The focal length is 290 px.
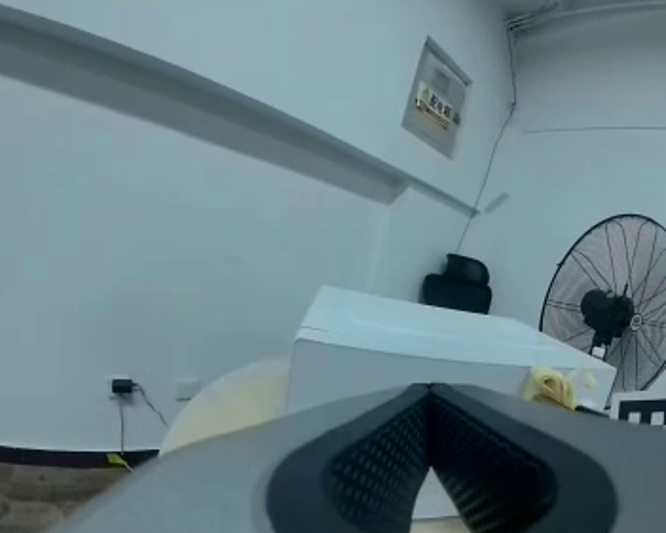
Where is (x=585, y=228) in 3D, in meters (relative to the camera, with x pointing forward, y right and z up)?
(1.167, 1.373, 0.200)

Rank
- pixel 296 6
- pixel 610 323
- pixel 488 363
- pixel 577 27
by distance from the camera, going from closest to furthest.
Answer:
pixel 488 363
pixel 610 323
pixel 296 6
pixel 577 27

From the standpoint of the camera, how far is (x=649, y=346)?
609 mm

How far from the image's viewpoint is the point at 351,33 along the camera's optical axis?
39.17 inches

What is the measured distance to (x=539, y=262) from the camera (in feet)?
4.552

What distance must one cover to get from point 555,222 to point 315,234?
4.461ft

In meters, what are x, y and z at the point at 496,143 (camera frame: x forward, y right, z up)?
(1.629, 1.079, 0.862)

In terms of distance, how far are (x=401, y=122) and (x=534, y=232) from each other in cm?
104.6

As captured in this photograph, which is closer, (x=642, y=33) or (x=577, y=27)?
(x=642, y=33)

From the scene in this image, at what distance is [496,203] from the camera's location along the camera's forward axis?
5.430 feet

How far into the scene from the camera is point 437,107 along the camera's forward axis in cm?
135.3

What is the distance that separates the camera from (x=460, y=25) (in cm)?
124.5

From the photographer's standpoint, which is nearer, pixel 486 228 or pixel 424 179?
pixel 424 179

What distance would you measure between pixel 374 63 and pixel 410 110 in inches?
12.20

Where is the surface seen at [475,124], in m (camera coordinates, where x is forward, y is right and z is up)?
(1.494, 0.841, 0.899)

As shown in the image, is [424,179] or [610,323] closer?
[610,323]

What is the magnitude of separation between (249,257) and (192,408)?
2.443 ft

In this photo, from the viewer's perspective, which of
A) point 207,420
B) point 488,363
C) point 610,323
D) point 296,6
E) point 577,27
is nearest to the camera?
point 488,363

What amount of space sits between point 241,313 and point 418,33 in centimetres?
155.7

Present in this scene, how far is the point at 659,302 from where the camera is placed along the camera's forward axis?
59.1 cm

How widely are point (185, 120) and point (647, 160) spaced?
218.5 centimetres

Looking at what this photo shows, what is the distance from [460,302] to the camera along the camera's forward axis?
1555 millimetres

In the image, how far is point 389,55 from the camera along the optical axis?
110.4 cm
